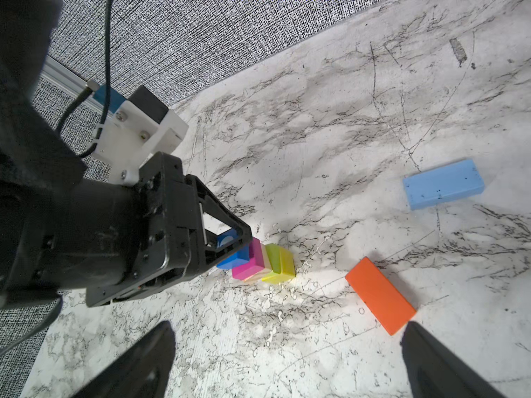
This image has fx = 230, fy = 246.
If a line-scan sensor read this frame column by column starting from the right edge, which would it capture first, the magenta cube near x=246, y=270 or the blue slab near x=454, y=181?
The blue slab.
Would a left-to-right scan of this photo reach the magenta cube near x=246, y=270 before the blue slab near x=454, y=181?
Yes.
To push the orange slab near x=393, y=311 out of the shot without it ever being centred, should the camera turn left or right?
Left.
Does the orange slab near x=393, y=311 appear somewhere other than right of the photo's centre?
No.
